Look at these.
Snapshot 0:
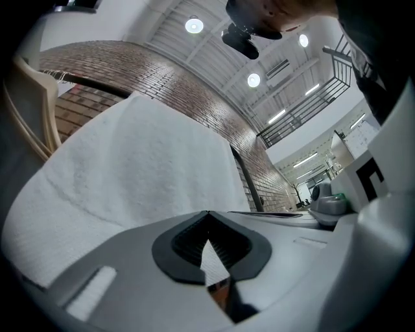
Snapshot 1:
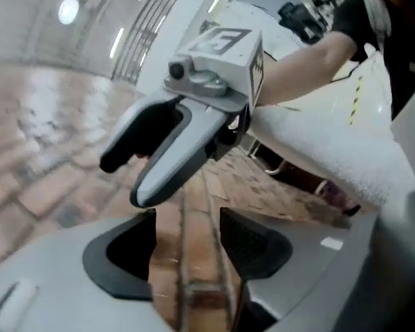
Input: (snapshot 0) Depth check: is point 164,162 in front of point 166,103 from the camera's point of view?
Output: yep
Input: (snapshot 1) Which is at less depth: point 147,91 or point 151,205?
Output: point 151,205
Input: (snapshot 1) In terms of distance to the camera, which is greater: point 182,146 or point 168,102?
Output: point 168,102
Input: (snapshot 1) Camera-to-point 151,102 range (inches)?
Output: approx. 4.6 inches
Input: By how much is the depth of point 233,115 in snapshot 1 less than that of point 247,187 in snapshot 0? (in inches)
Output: 11.0 inches
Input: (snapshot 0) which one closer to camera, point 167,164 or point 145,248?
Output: point 145,248
